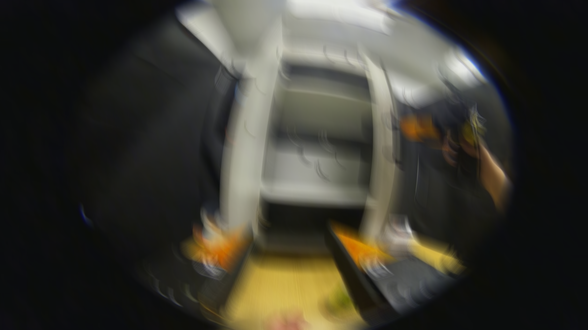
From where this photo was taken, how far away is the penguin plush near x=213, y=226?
About 40.7 cm.

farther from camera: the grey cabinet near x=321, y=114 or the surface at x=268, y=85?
The grey cabinet near x=321, y=114.

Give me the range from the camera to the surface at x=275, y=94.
About 41.4 cm.

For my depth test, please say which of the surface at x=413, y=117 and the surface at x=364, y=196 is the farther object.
The surface at x=413, y=117.

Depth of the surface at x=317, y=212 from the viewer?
About 65.8 cm.

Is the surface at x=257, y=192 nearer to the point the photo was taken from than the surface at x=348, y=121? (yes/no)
Yes.

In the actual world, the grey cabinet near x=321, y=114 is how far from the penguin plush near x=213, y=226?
About 73.3 cm.

